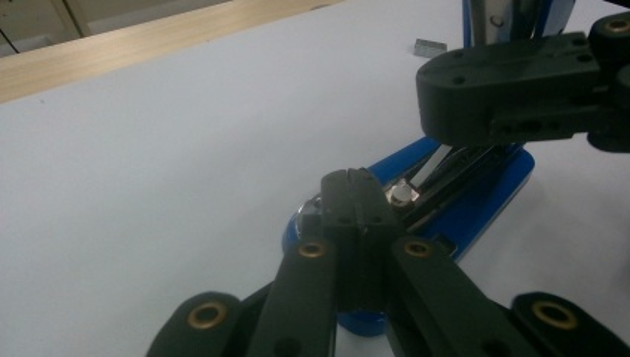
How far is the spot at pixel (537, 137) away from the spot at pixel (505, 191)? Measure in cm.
8.0 cm
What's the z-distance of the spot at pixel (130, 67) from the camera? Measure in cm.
21.4 cm
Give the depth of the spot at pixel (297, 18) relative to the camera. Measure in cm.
27.8 cm
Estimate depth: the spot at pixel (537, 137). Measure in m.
0.082 m
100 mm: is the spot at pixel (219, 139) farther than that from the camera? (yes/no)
yes
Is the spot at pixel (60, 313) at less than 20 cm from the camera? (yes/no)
yes
